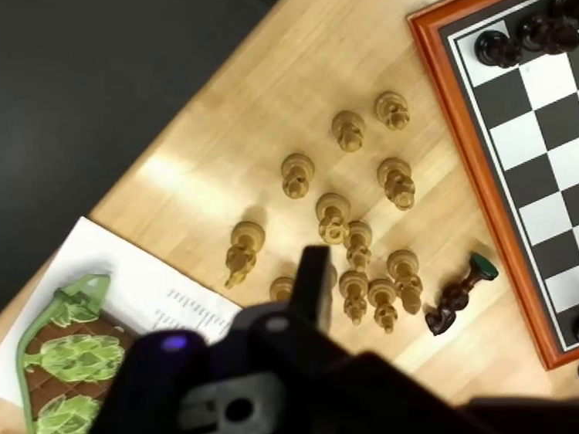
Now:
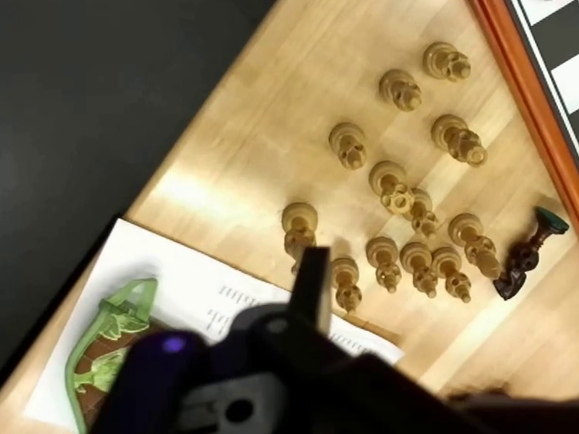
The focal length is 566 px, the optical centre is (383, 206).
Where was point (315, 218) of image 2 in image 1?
[262, 238]
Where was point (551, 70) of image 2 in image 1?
[490, 129]
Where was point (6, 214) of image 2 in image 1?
[10, 192]
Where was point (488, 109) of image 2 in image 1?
[431, 157]
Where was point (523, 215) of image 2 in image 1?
[459, 257]
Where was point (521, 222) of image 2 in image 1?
[457, 264]
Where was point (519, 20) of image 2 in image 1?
[463, 81]
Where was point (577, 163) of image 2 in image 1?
[510, 216]
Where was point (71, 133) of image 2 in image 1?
[81, 122]
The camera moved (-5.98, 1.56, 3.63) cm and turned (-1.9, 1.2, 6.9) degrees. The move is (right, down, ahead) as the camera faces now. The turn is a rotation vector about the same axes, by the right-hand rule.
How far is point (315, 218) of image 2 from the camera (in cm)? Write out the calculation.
Match in image 1: (262, 238)
Lens distortion: small
Without the rotation = (262, 238) rotated by (1.9, -1.2, -6.9) degrees = (253, 234)
Parallax in x = 253 - 315 = -62 px
Pixels from centre = 253 - 383 = -130 px
Depth = (focal length * move right - pixels from centre * move ahead) / parallax = (566 * (-5.98) - (-130) * 3.63) / (-62) = (-3384.68 - (-471.9)) / (-62) = -2912.78 / (-62) = 47.0 cm
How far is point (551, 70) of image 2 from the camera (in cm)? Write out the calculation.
Match in image 1: (490, 129)
Lens distortion: small
Without the rotation = (490, 129) rotated by (1.9, -1.2, -6.9) degrees = (467, 99)
Parallax in x = 467 - 551 = -84 px
Pixels from centre = 467 - 383 = 84 px
Depth = (focal length * move right - pixels from centre * move ahead) / parallax = (566 * (-5.98) - 84 * 3.63) / (-84) = (-3384.68 - 304.92) / (-84) = -3689.6 / (-84) = 43.9 cm
